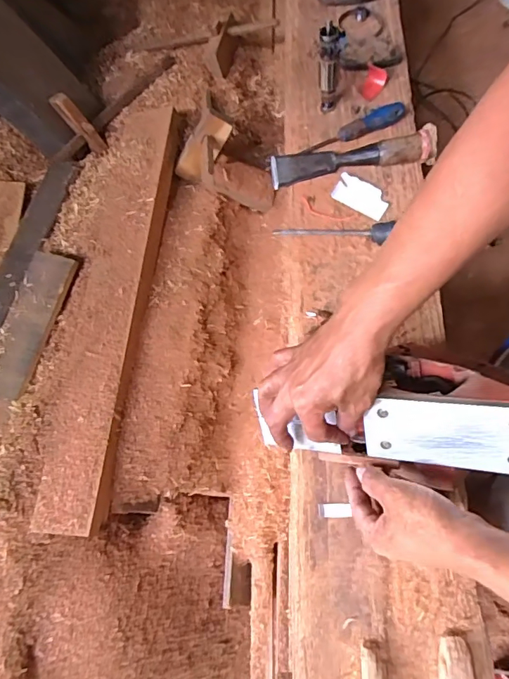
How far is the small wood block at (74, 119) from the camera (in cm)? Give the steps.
Opposite edges: (54, 95), (103, 151)
Real size: about 14.9 cm
Size in the image = sqrt((103 - 54)^2 + (151 - 95)^2) = 74 px
Focal length: about 470 px
Distance = focal length * real size / size in the image = 470 * 14.9 / 74 = 94.6 cm
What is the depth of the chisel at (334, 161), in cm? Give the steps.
Opposite edges: (270, 173), (437, 142)
Real size: about 25.5 cm
Size in the image = sqrt((437 - 270)^2 + (173 - 142)^2) = 170 px
Distance = focal length * real size / size in the image = 470 * 25.5 / 170 = 70.5 cm
